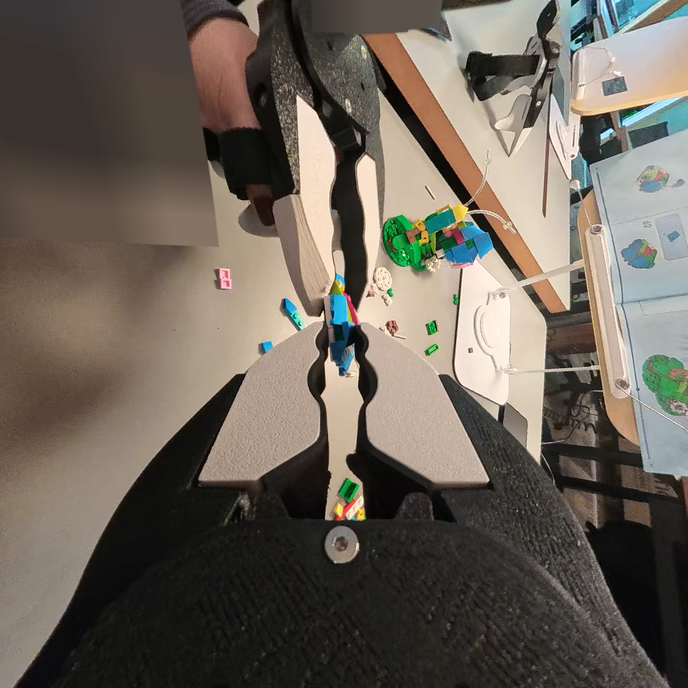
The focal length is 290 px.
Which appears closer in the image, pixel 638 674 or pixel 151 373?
pixel 638 674

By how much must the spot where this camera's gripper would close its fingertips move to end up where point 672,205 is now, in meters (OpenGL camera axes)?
(0.374, 0.151, -0.184)

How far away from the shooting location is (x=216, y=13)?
0.134m

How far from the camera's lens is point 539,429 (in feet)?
1.892

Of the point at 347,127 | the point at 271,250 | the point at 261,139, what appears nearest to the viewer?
the point at 261,139

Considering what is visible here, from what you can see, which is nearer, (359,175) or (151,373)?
(359,175)

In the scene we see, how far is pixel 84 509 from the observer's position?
0.548 ft

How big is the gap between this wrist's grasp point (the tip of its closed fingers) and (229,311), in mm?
129

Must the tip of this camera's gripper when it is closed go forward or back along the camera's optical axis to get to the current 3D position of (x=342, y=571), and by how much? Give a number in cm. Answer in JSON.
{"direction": "back", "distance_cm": 9.8}

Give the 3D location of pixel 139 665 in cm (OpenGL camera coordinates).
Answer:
(-2.7, -4.2, -3.8)

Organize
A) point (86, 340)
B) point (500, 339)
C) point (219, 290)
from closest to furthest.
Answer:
point (86, 340)
point (219, 290)
point (500, 339)

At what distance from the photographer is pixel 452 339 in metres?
0.429

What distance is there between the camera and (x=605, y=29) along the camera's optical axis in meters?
3.158

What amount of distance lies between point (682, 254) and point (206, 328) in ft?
1.623

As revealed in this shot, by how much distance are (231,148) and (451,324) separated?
37.5 cm

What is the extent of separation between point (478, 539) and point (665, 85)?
102.7cm

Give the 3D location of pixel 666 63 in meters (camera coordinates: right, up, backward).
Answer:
(0.707, 0.614, -0.633)

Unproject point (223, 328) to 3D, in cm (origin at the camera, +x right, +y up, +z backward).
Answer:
(-9.6, 1.2, -22.9)

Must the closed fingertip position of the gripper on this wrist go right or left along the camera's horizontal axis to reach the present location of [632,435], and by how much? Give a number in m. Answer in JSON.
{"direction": "right", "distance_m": 0.330}

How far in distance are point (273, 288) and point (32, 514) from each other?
205 millimetres

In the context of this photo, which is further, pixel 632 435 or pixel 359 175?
pixel 632 435

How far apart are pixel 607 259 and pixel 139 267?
48.4 centimetres

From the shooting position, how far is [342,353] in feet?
0.431

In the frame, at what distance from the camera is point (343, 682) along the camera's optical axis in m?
0.037

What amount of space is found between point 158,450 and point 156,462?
0.154 meters

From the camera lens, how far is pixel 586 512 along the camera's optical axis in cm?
248.8

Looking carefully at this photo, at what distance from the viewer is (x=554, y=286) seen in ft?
1.997
